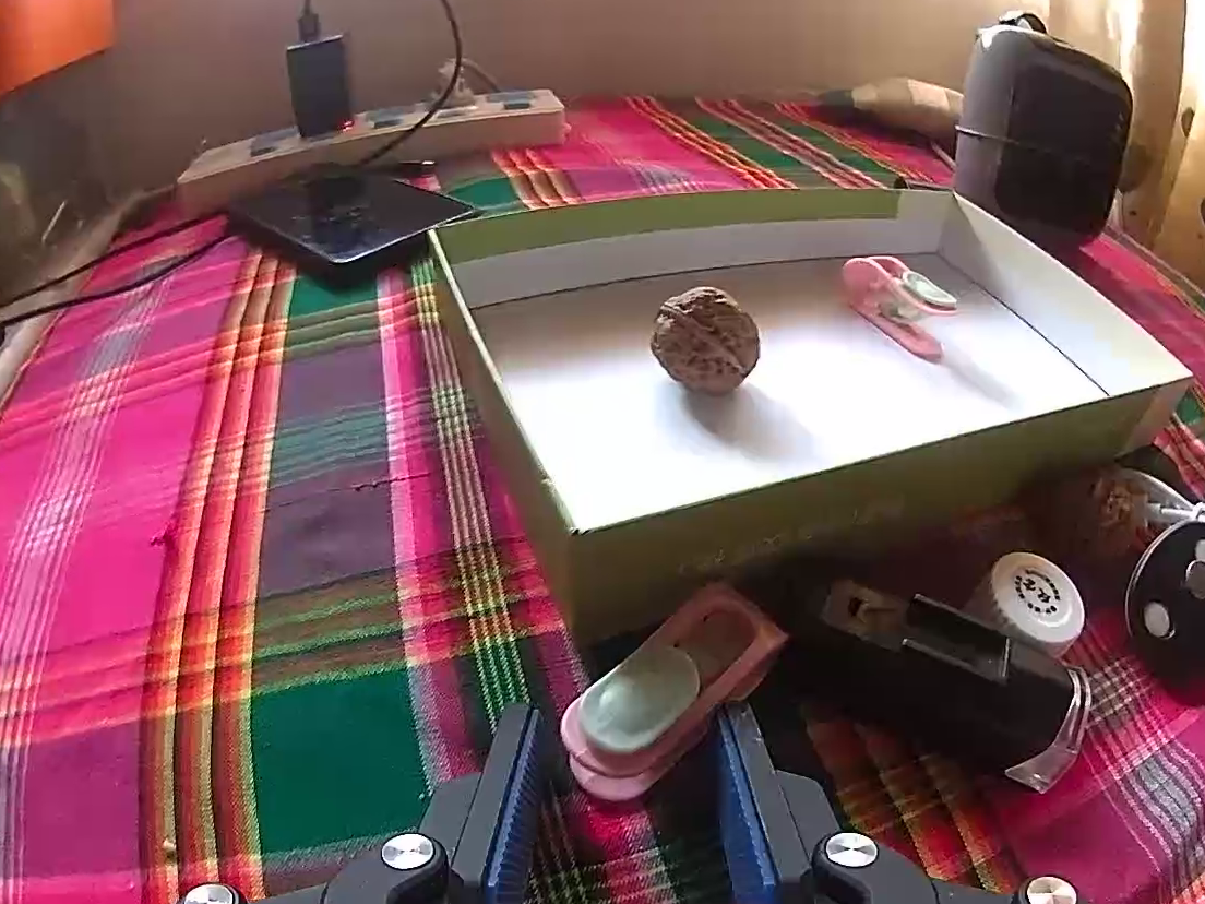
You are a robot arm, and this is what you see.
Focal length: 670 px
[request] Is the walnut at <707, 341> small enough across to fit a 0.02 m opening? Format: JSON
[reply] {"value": false}
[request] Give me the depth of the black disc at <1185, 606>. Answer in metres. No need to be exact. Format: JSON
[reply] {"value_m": 0.13}
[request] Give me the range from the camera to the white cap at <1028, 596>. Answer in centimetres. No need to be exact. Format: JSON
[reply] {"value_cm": 13}
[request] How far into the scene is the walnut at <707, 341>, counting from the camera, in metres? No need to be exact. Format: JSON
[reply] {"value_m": 0.18}
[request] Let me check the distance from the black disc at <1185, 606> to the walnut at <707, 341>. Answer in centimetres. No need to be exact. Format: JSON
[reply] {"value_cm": 15}
